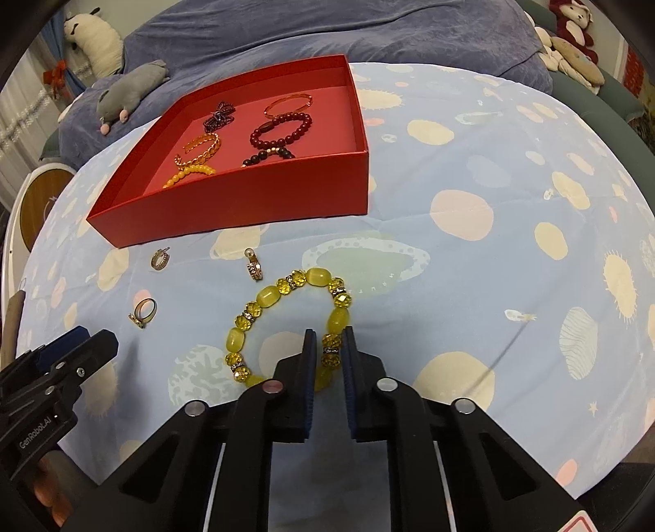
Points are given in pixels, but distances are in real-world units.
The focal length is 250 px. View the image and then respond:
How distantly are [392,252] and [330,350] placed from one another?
67 mm

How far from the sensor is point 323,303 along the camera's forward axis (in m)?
0.14

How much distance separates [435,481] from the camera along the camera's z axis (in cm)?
4.0

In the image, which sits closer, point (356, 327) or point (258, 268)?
point (356, 327)

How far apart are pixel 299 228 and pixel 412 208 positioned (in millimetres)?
76

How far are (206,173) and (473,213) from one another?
0.757 feet

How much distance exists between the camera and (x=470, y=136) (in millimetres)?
193

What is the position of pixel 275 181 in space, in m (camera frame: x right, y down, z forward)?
(-0.030, -0.053, 0.133)

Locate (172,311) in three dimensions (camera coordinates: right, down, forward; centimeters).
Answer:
(-10.6, 2.4, 14.8)

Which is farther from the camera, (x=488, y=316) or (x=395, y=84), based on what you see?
(x=395, y=84)

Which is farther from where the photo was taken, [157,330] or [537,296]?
[157,330]

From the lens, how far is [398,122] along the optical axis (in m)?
0.21

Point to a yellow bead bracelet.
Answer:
(287, 323)

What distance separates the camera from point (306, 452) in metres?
0.10

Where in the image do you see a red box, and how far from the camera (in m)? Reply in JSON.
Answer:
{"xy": [229, 201], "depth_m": 0.145}

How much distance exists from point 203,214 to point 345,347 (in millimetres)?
128

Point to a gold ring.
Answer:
[143, 313]

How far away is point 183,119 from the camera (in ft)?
0.89

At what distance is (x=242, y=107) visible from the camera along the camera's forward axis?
0.911 ft

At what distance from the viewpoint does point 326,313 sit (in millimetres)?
135
